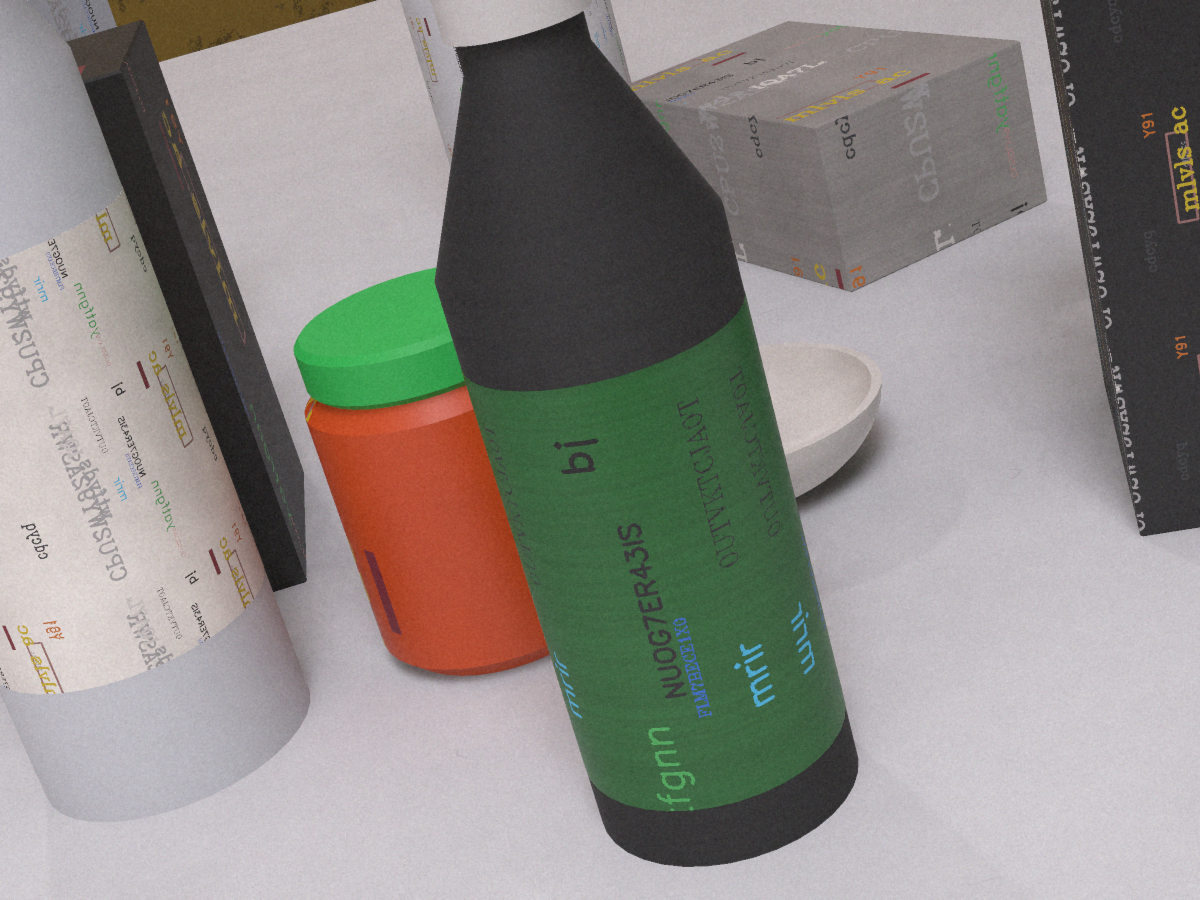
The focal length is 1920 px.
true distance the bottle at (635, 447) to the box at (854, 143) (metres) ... 0.347
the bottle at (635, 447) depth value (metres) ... 0.377
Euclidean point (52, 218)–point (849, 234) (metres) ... 0.337
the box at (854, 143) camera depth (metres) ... 0.694
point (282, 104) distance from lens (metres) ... 1.320
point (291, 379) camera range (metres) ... 0.786
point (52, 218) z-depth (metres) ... 0.448
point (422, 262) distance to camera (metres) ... 0.889
